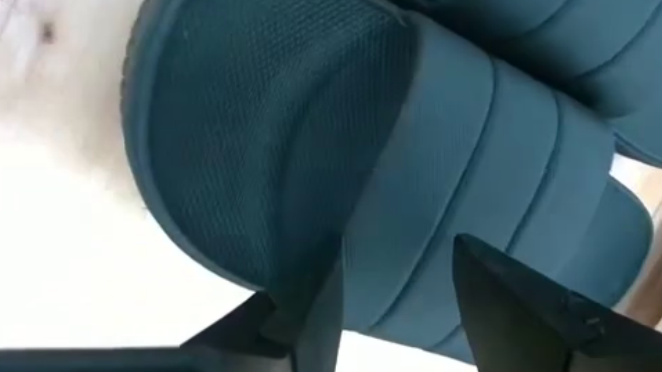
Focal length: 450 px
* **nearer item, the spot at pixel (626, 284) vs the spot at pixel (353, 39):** the spot at pixel (353, 39)
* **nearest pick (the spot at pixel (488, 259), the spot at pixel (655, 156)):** the spot at pixel (488, 259)
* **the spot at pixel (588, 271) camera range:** 191 mm
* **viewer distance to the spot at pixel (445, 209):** 107 mm
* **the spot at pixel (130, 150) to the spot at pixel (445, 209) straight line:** 72 mm
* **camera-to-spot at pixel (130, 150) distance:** 98 mm
